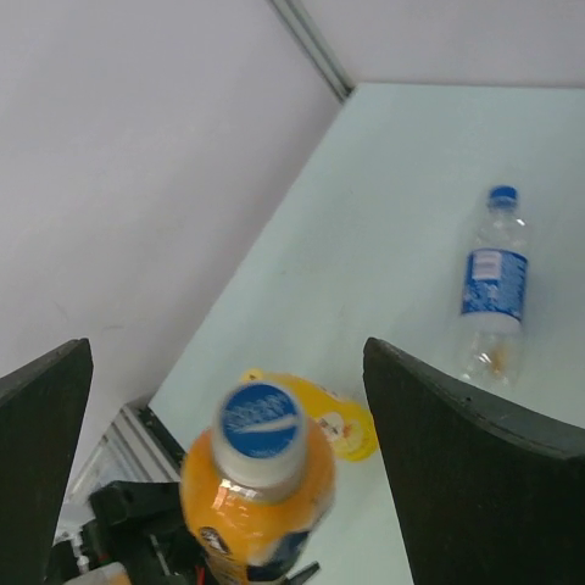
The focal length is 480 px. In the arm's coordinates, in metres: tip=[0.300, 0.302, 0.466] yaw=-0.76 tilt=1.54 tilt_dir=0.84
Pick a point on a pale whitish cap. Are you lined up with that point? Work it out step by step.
Pale whitish cap: pixel (261, 427)
Going straight down, the gripper lands at: (540, 542)
Gap right in the picture: about -0.009 m
Gap up in the picture: about -0.014 m (measured parallel to the ground, though from here the point appears above the landing spot)
Picture right, in the arm's axes = (cos(yaw), sin(yaw)) = (cos(-0.76), sin(-0.76)) = (0.725, -0.689)
Picture up, in the arm's axes = (-sin(yaw), cos(yaw)) = (0.689, 0.725)
Move = gap right * picture right + gap up * picture up = -0.009 * (0.725, -0.689) + (-0.014) * (0.689, 0.725) = (-0.016, -0.004) m
Target = tip + move = (0.300, 0.302) + (-0.016, -0.004) = (0.284, 0.298) m
Length of the move = sqrt((-0.016)^2 + (-0.004)^2) = 0.016 m
Lined up (within 0.02 m)? 0.016 < 0.02, so yes
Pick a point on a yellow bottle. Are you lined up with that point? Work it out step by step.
Yellow bottle: pixel (257, 474)
Going straight down, the gripper lands at: (540, 542)
Gap right in the picture: about -0.013 m
Gap up in the picture: about -0.028 m (measured parallel to the ground, though from here the point appears above the landing spot)
Picture right, in the arm's axes = (cos(yaw), sin(yaw)) = (cos(-0.76), sin(-0.76)) = (0.725, -0.689)
Picture up, in the arm's axes = (-sin(yaw), cos(yaw)) = (0.689, 0.725)
Move = gap right * picture right + gap up * picture up = -0.013 * (0.725, -0.689) + (-0.028) * (0.689, 0.725) = (-0.029, -0.011) m
Target = tip + move = (0.300, 0.302) + (-0.029, -0.011) = (0.271, 0.291) m
Length of the move = sqrt((-0.029)^2 + (-0.011)^2) = 0.031 m
Lined up (within 0.02 m)? 0.031 >= 0.02, so no
